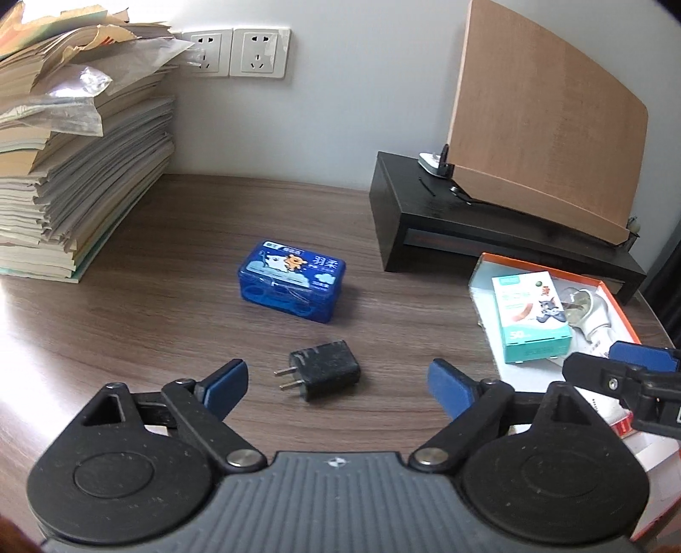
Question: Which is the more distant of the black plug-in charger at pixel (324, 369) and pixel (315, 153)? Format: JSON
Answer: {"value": "pixel (315, 153)"}

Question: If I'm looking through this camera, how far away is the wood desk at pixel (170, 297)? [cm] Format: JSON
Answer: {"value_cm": 27.0}

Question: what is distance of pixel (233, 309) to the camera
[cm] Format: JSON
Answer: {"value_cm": 27.4}

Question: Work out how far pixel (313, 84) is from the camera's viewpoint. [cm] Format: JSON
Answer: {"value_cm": 39.1}

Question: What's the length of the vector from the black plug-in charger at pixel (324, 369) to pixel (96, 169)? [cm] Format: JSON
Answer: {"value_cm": 31.7}

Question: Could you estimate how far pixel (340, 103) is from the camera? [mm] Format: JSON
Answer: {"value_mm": 412}

